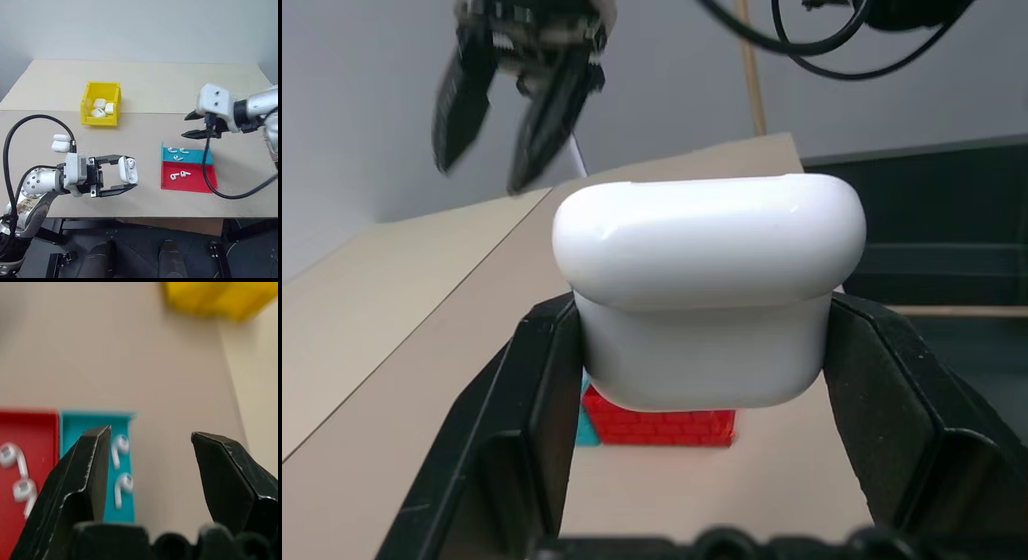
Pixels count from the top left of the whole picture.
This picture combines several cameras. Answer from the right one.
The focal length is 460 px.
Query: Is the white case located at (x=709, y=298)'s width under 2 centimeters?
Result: no
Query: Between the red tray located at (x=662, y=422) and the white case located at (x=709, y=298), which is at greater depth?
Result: red tray
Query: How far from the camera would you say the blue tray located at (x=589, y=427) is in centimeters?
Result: 23.9
